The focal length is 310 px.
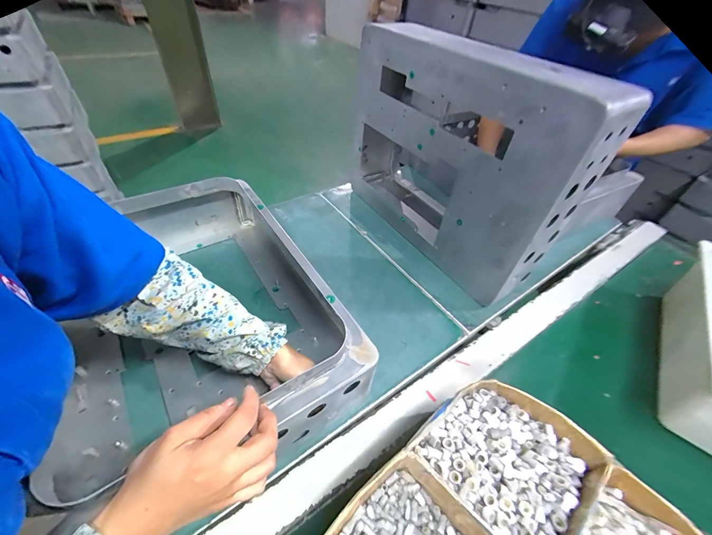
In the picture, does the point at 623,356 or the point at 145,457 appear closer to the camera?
the point at 145,457

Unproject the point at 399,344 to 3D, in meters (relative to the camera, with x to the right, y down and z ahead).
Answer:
(0.069, 0.123, 0.494)

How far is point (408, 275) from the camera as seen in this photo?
594 millimetres

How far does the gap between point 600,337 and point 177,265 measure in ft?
2.090

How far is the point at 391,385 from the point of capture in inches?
17.63

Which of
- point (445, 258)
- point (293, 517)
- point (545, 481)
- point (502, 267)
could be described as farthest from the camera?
point (445, 258)

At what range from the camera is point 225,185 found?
21.42 inches

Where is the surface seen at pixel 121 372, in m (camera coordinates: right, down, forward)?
(-0.327, 0.147, 0.432)

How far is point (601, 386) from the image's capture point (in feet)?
1.495

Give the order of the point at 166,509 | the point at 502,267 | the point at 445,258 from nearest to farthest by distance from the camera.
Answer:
the point at 166,509 → the point at 502,267 → the point at 445,258

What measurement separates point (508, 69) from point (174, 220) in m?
0.591

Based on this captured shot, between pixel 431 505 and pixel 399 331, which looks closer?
pixel 431 505

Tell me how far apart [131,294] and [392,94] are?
0.499 metres

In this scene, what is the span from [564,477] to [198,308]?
40.8 cm

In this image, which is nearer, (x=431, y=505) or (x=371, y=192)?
(x=431, y=505)

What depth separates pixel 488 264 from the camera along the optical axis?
0.509 m

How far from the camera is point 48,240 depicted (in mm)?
230

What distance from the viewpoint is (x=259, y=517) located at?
325 mm

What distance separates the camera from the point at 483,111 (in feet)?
1.342

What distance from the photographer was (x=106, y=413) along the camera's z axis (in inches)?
15.47

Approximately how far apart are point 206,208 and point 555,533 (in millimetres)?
661

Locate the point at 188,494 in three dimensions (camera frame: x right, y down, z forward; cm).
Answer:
(-12.6, 17.0, 23.3)

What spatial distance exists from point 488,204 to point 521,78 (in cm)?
16.5
